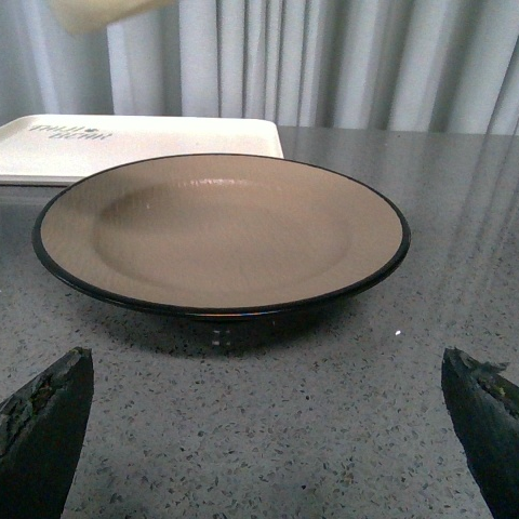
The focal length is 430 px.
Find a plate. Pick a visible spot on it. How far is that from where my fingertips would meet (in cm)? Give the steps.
Where the fingertips would meet: pixel (256, 361), depth ≈ 10.0 cm
Plate: pixel (223, 234), depth ≈ 30.3 cm
Ahead = object depth - fingertip depth = 30.3 - 10.0 = 20.3 cm
Right of the fingertips ≈ -0.8 cm
Down from the fingertips ≈ -4.4 cm
Distance = √(ahead² + right² + down²) = √(20.3² + (-0.8)² + (-4.4)²) = 20.8 cm
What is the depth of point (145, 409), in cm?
19.4
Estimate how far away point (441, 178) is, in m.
0.483
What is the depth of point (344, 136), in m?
0.638
